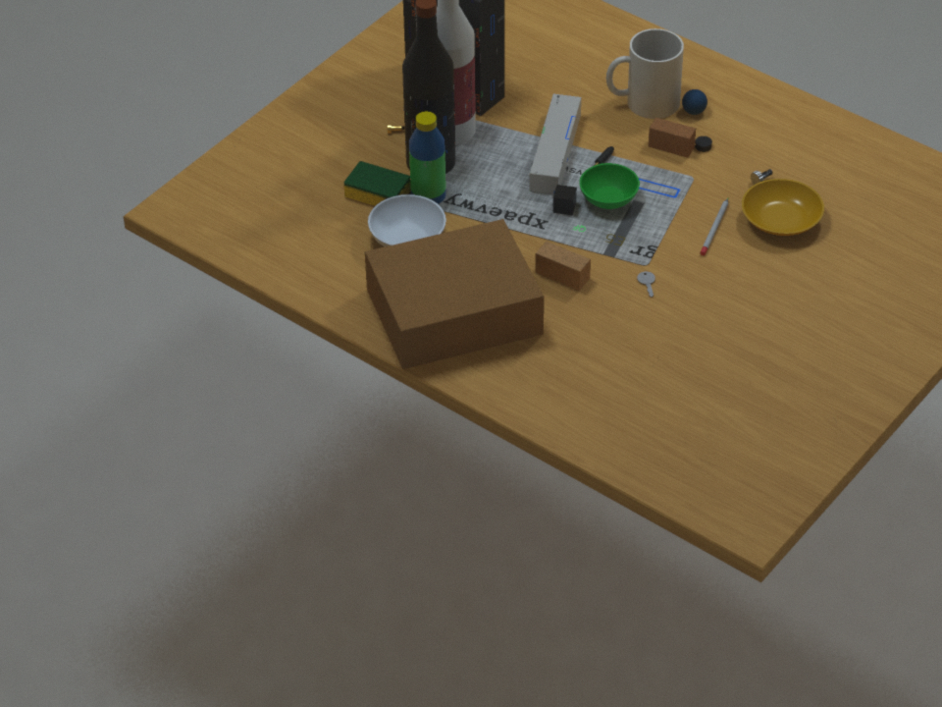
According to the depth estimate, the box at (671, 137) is twelve feet from the camera.
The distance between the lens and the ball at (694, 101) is twelve feet.
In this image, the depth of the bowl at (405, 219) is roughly twelve feet.
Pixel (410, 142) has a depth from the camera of twelve feet.
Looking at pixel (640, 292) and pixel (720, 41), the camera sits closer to pixel (640, 292).
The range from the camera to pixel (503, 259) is eleven feet.
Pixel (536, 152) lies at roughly twelve feet from the camera.
